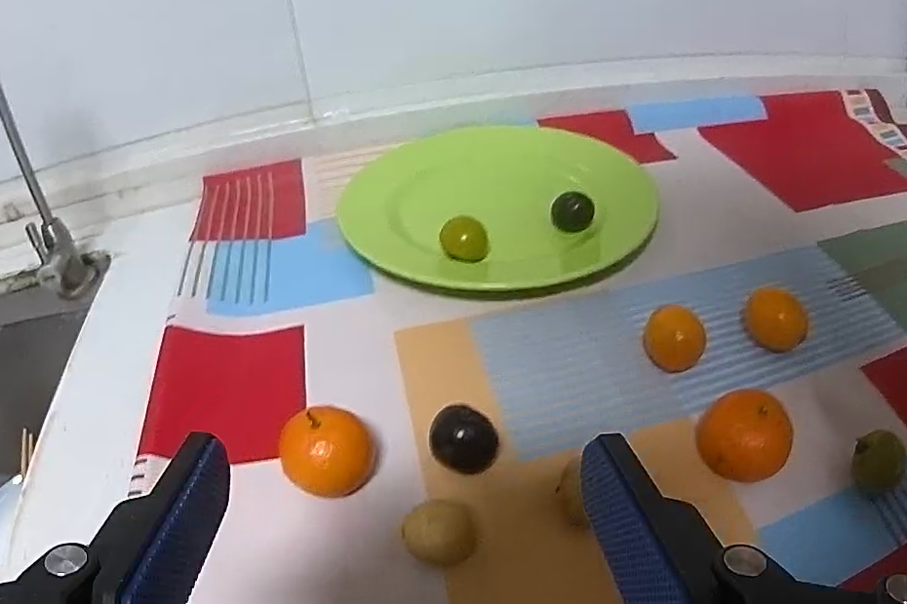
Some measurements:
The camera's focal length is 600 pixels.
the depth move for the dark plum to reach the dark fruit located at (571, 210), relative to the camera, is farther
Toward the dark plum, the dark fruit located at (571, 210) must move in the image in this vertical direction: down.
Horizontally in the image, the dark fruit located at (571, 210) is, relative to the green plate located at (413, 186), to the right.
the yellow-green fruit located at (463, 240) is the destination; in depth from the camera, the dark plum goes farther
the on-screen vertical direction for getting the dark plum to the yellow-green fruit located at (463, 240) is up
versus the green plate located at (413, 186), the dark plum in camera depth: closer
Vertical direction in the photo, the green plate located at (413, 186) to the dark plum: down.
